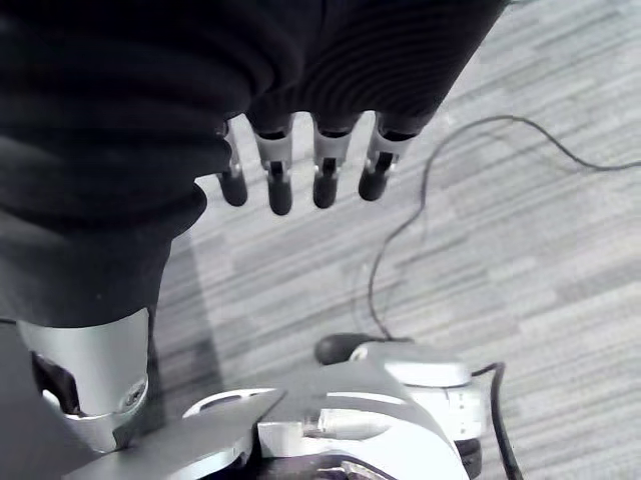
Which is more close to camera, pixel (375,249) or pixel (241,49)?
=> Pixel (241,49).
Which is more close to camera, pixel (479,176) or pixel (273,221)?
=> Pixel (479,176).
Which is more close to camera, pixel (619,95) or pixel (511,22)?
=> Pixel (619,95).
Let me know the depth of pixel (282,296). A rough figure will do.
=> Approx. 0.61 meters.
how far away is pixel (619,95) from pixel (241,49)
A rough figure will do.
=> Approx. 0.79 meters.
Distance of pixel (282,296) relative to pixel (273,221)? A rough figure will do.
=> Approx. 0.16 meters.
